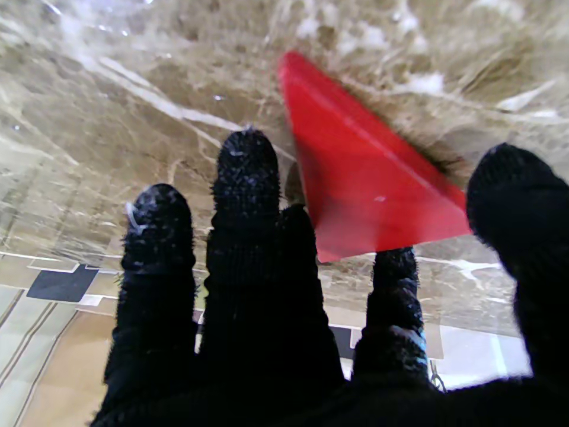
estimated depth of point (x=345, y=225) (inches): 5.4
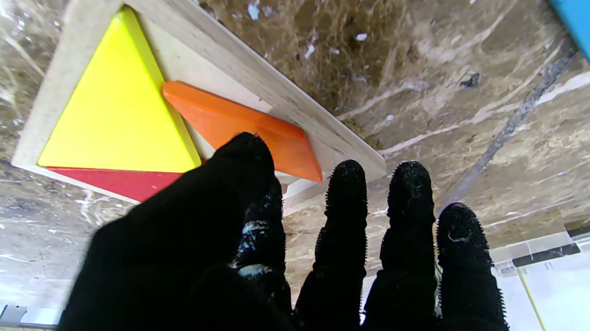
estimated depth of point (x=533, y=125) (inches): 6.2
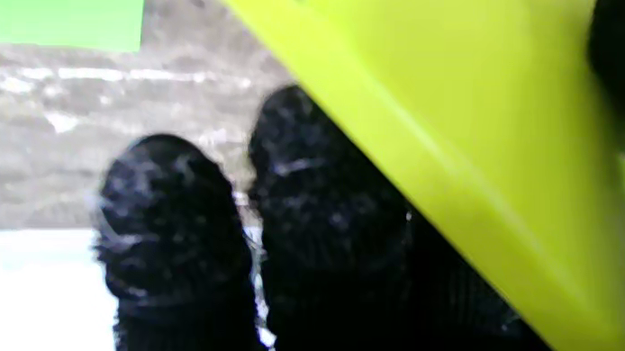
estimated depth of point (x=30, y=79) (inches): 10.1
